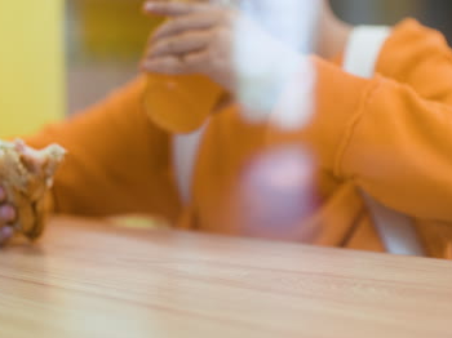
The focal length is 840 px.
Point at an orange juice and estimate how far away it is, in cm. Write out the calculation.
Position in the image: (180, 101)
Edges: (143, 102), (220, 98)
Apparent size = √((220 - 143)² + (102 - 98)²) = 77 px
True size ≈ 8.0 cm
Distance = focal length × true size / apparent size = 840 × 8.0 / 77 = 87.3 cm
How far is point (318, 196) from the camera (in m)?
0.882
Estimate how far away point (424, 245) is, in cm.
78.1
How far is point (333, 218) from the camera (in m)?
0.836
